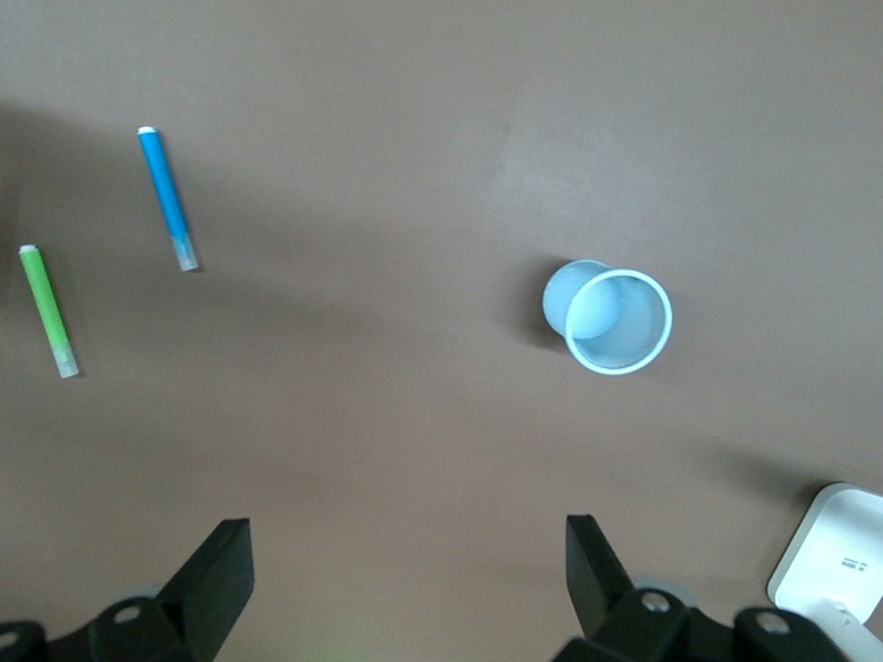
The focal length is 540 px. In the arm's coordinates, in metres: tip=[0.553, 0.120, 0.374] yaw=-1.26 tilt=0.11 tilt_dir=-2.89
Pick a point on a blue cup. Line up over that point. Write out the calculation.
Blue cup: pixel (611, 313)
Where the gripper would land: (432, 307)
Gap right in the image ≈ 0.176 m
Gap up in the image ≈ -0.007 m
Image right, in the arm's axes = (cos(yaw), sin(yaw)) = (cos(-1.26), sin(-1.26)) = (0.306, -0.952)
Image up, in the arm's axes = (-sin(yaw), cos(yaw)) = (0.952, 0.306)
Move = gap right × image right + gap up × image up = 0.176 × (0.306, -0.952) + (-0.007) × (0.952, 0.306) = (0.047, -0.170) m
New position = tip + move = (0.553, 0.120) + (0.047, -0.170) = (0.600, -0.050) m
Distance to move = √(0.047² + (-0.170)²) = 0.176 m
Lined up before the move (within 0.02 m)? 0.176 ≥ 0.02, so no
